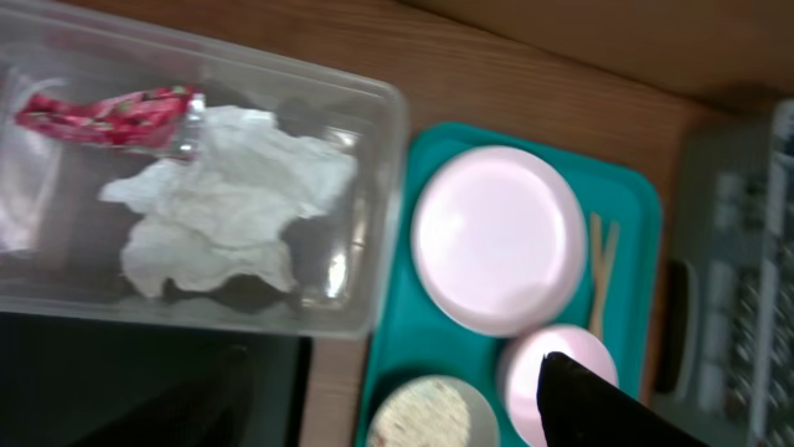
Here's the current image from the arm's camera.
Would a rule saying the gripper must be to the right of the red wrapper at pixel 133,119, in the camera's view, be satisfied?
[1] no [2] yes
2
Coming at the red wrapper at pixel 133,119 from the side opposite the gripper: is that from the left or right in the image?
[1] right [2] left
2
